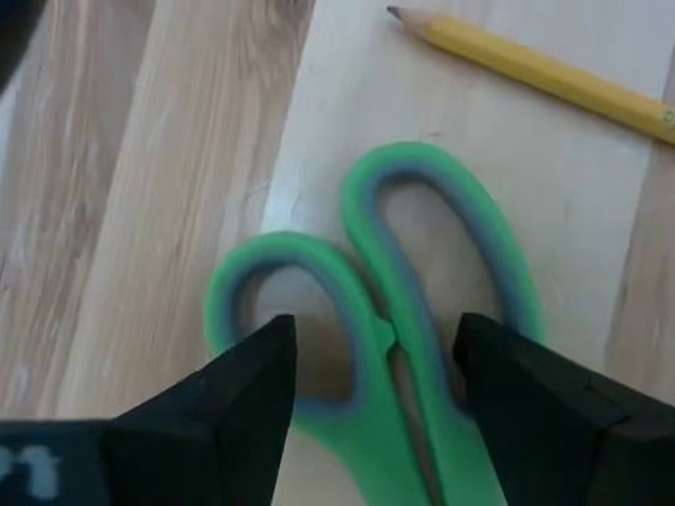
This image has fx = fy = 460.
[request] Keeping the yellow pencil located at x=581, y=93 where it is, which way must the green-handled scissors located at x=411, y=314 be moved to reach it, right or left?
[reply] Right.
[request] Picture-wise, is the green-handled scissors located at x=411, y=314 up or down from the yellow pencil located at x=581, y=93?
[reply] Down.
